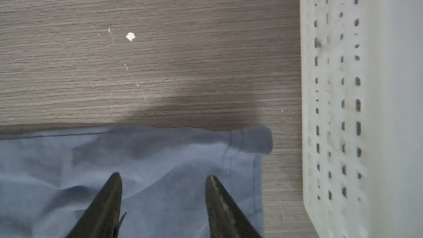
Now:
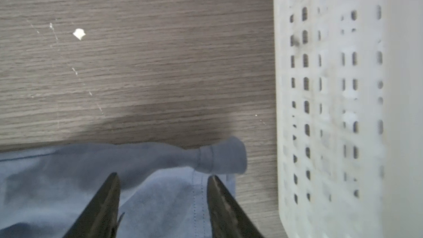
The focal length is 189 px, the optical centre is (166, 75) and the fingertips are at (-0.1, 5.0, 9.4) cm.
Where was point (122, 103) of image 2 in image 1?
[163, 95]
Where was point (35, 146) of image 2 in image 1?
[93, 125]
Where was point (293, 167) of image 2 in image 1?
[317, 155]
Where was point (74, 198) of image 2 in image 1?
[128, 164]
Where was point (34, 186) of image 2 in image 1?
[94, 155]
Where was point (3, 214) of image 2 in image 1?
[71, 175]
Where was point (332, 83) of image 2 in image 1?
[347, 82]
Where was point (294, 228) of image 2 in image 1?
[317, 216]
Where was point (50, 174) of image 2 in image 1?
[107, 147]
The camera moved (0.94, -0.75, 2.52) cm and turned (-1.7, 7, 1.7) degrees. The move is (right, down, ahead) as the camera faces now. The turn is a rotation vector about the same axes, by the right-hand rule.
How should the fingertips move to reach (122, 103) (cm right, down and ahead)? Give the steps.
Same point in image 1: (163, 95)
Lens distortion: small
Corrected for the turn = (163, 95) rotated by (1.7, -7, -1.7) degrees = (140, 90)
Shift in x = 140 - 122 = 18 px
Pixels from centre = 140 - 166 = -26 px
Depth = (focal length * move right - pixels from centre * move ahead) / shift = (189 * 0.94 - (-26) * 2.52) / 18 = (177.66 - (-65.52)) / 18 = 243.18 / 18 = 13.5 cm
Right of the camera = (x - centre x) * depth / focal length = (122 - 166) * 13.5 / 189 = -3.1 cm
Down from the camera = (y - centre y) * depth / focal length = (103 - 75) * 13.5 / 189 = 2.0 cm
Offset = (right, down, depth) - fingertips = (-3.1, 2.0, 13.5) - (-0.1, 5.0, 9.4) = (-3.0, -3.0, 4.1) cm
Would the fingertips close on that exact spot? no
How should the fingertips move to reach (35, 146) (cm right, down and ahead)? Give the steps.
Same point in image 1: (93, 125)
Lens distortion: small
Corrected for the turn = (93, 125) rotated by (1.7, -7, -1.7) degrees = (67, 124)
Shift in x = 67 - 35 = 32 px
Pixels from centre = 67 - 166 = -99 px
Depth = (focal length * move right - pixels from centre * move ahead) / shift = (189 * 0.94 - (-99) * 2.52) / 32 = (177.66 - (-249.48)) / 32 = 427.14 / 32 = 13.3 cm
Right of the camera ≈ -9.2 cm
Down from the camera ≈ 4.7 cm
Offset = (right, down, depth) - fingertips = (-9.2, 4.7, 13.3) - (-0.1, 5.0, 9.4) = (-9.1, -0.3, 3.9) cm
Would the fingertips close on that exact spot? no
